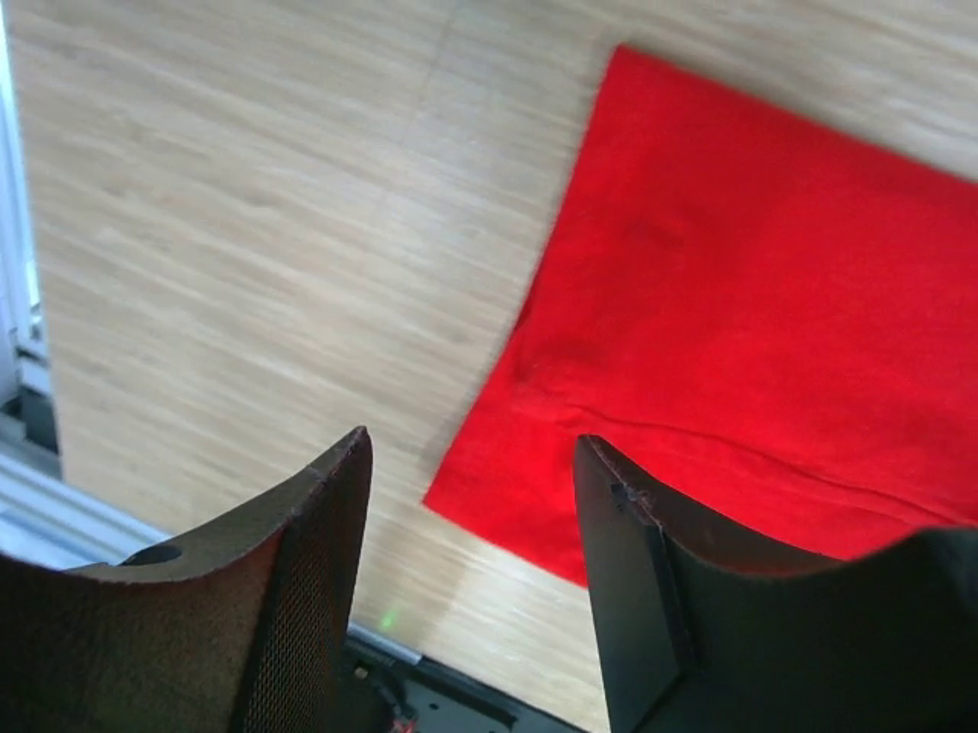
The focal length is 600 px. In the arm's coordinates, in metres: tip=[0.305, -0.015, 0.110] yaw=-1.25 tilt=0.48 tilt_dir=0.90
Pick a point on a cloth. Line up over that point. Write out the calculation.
Cloth: pixel (752, 306)
Going straight down, the gripper lands at: (548, 304)
Error right in the image: about 0.073 m
Error up in the image: about 0.007 m
Image right, in the arm's axes = (cos(yaw), sin(yaw)) = (cos(-1.25), sin(-1.25)) = (0.315, -0.949)
Image up, in the arm's axes = (-sin(yaw), cos(yaw)) = (0.949, 0.315)
Move = error right * image right + error up * image up = 0.073 * (0.315, -0.949) + 0.007 * (0.949, 0.315) = (0.030, -0.067) m
Target = tip + move = (0.305, -0.015) + (0.030, -0.067) = (0.335, -0.082) m
Distance to move = sqrt(0.030^2 + (-0.067)^2) = 0.073 m
Lined up before the move (within 0.02 m)? 0.073 >= 0.02, so no
